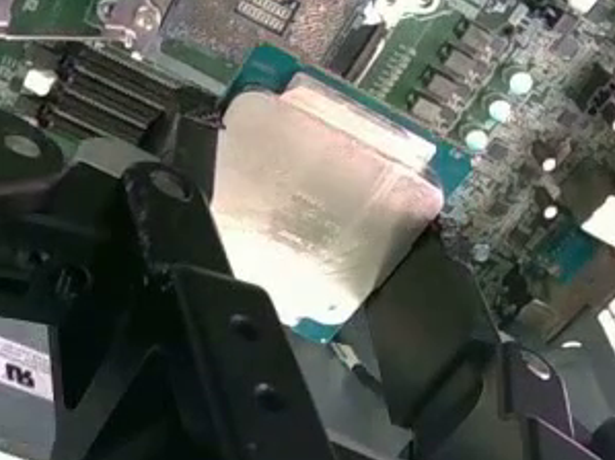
[request] Tell me the distance from the viewpoint to point (68,85). Answer in cm.
[reply] Approx. 29.3 centimetres.
[request] I want to know how far point (527,288) is from the camera. Answer in cm.
[reply] Approx. 33.7 centimetres.
[request] What's the depth of point (465,286) in this frame, in cm?
[reply] Approx. 13.5 centimetres.
[request] In three-dimensional space, how far apart are point (371,15) and point (435,224), in cm?
[reply] Approx. 15.4 centimetres.
[request] Camera-to-point (599,146) range, in cm?
[reply] Approx. 32.0 centimetres.
